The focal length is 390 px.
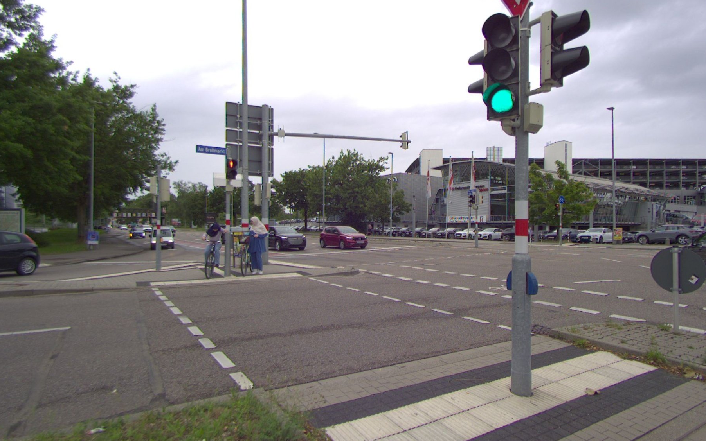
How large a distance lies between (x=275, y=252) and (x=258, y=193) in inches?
199

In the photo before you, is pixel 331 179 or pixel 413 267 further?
pixel 331 179

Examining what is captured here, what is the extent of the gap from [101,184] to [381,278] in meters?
35.1

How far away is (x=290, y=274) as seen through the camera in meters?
10.6

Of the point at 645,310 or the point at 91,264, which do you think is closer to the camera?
the point at 645,310

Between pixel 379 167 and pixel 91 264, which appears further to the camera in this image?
pixel 379 167

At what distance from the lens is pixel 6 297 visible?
7188mm

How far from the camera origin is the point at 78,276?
10423 millimetres

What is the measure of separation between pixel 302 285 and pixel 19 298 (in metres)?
5.27

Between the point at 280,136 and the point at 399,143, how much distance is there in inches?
283

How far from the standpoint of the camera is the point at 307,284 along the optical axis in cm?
902

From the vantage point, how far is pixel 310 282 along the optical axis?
9351 millimetres

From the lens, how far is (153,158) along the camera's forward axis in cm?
3242

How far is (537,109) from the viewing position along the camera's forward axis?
130 inches

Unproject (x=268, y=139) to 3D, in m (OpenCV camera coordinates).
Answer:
(-3.51, -3.22, 16.03)

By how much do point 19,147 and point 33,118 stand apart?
175 cm

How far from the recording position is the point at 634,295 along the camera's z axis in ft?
25.6

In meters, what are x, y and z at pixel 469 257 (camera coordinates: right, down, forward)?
(4.76, 1.46, 15.76)

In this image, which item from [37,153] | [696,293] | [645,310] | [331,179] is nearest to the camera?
[645,310]

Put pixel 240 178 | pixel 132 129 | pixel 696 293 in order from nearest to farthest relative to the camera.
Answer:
pixel 696 293, pixel 240 178, pixel 132 129

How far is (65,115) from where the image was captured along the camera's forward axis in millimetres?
21106

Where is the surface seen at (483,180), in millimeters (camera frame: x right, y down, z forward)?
(20364, -6010, 60138)

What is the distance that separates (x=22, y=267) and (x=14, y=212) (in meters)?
8.39
